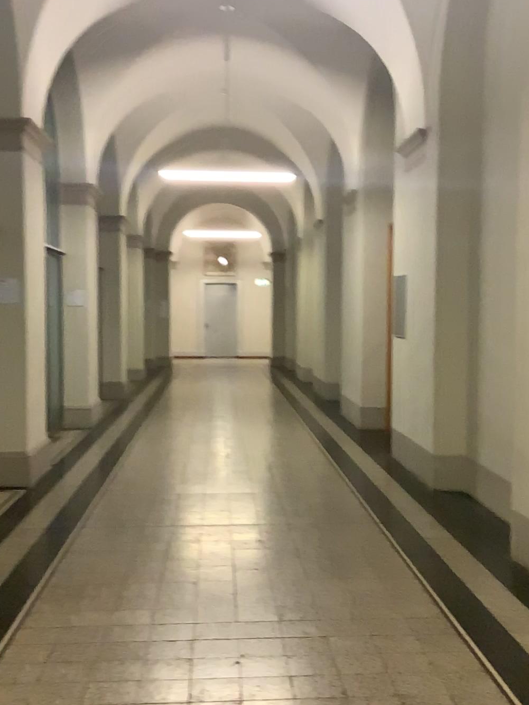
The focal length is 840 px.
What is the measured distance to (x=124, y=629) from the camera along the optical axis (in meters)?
3.88

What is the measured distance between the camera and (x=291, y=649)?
12.0 ft

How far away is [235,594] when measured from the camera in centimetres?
435

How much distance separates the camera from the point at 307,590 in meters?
4.41

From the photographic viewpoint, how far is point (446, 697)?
320 centimetres

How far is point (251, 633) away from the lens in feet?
12.6
